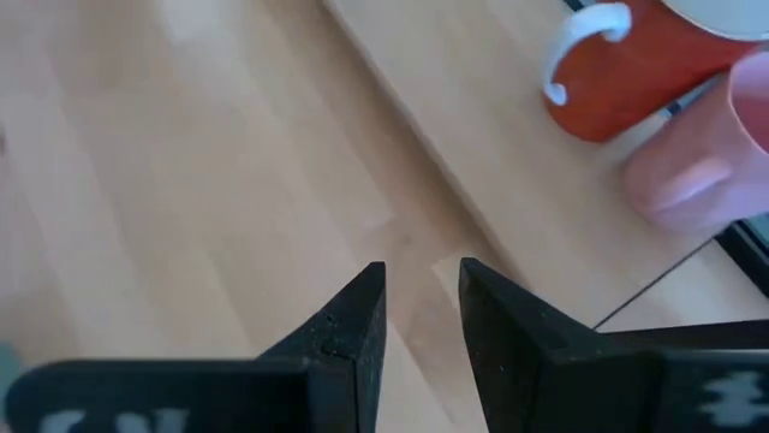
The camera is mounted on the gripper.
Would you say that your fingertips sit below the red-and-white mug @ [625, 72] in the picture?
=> Yes.
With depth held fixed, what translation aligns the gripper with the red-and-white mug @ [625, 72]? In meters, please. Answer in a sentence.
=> Move 0.141 meters to the right and 0.056 meters up.
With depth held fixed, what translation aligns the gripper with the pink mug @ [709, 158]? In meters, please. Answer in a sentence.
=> Move 0.175 meters to the right and 0.011 meters up.
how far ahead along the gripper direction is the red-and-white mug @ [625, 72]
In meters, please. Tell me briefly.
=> Around 0.163 meters forward.
